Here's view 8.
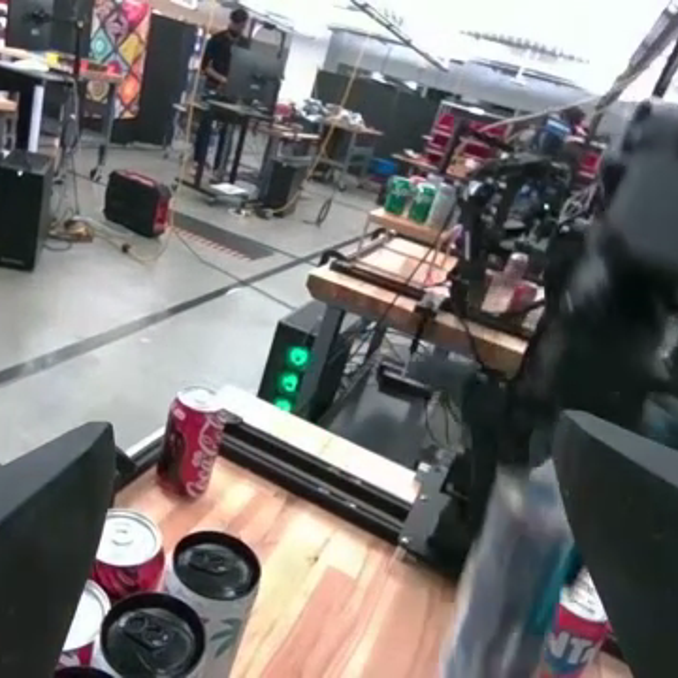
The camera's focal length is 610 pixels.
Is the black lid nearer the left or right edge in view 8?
left

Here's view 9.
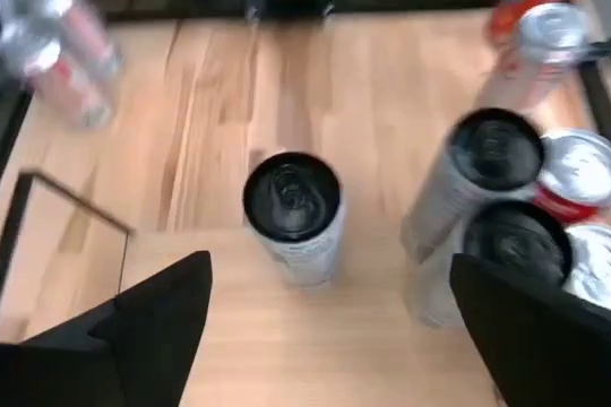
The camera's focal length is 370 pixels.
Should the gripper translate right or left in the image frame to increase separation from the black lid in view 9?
left

